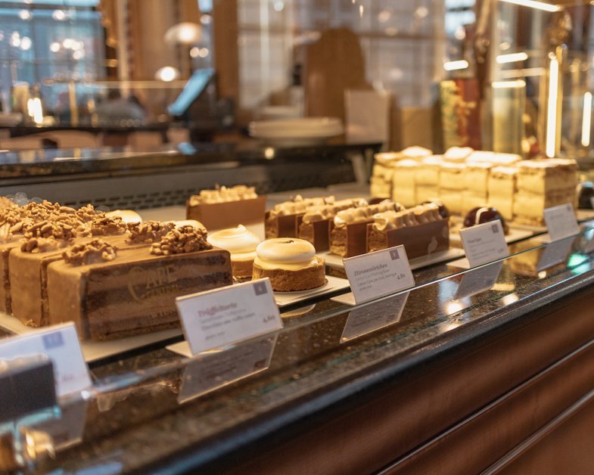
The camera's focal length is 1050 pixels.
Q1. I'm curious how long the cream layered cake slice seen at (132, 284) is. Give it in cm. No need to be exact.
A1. 13 cm, roughly.

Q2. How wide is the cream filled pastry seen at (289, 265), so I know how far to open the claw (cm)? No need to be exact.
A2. I'd put it at 6 cm.

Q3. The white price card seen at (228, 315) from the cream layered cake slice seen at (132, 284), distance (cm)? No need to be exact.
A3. That's roughly 7 cm.

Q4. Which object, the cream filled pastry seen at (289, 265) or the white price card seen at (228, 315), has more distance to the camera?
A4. The farther one is the cream filled pastry.

